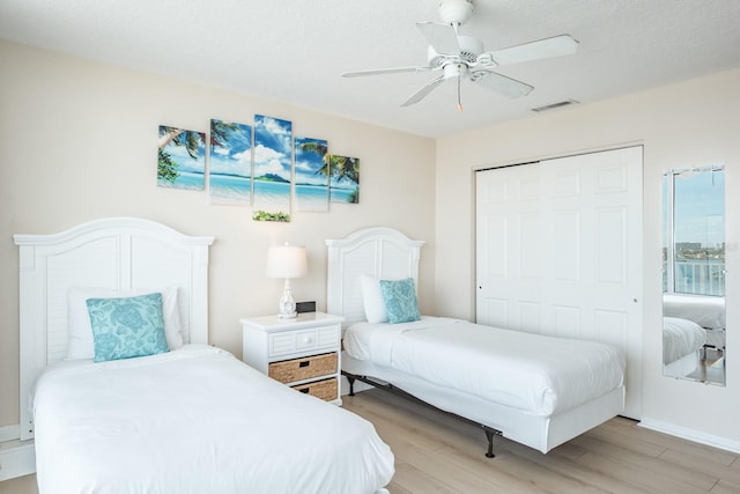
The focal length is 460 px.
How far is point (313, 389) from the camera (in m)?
3.615
